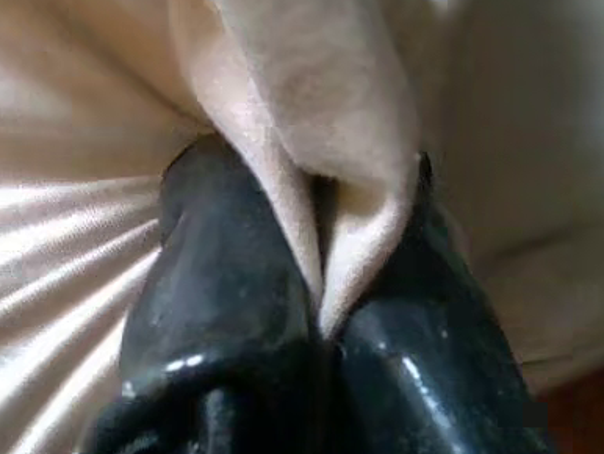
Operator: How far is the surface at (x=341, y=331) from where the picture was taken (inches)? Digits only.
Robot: 2.3
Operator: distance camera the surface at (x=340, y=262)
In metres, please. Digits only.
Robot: 0.060
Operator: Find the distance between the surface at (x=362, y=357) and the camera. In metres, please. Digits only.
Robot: 0.057
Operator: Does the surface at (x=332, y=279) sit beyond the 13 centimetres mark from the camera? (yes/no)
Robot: no
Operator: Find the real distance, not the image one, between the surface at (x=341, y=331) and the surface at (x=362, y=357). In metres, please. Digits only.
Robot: 0.003
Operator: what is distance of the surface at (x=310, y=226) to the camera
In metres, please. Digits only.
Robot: 0.061
